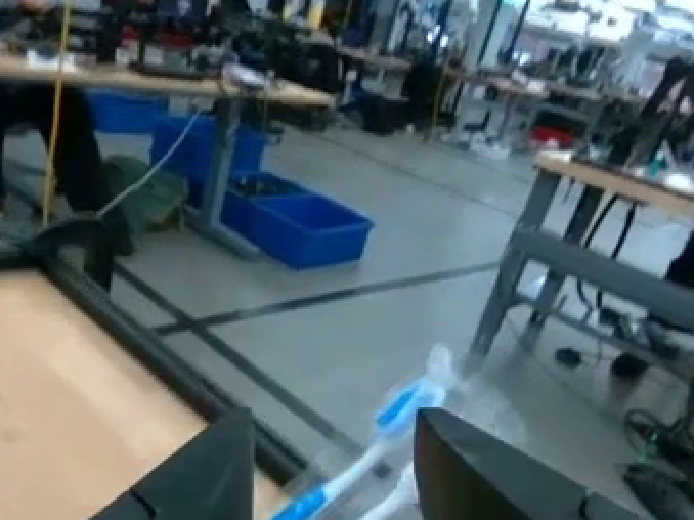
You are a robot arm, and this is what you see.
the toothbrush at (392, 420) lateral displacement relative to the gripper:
right by 1.4 inches
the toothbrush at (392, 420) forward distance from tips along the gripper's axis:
5.0 inches
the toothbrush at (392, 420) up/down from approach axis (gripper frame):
down by 2.7 inches
